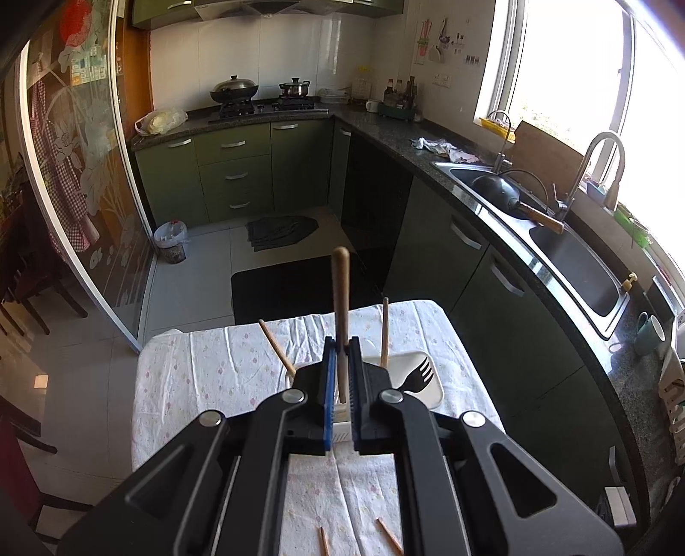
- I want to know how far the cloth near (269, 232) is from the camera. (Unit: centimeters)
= 178.2
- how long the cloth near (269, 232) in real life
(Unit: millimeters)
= 510
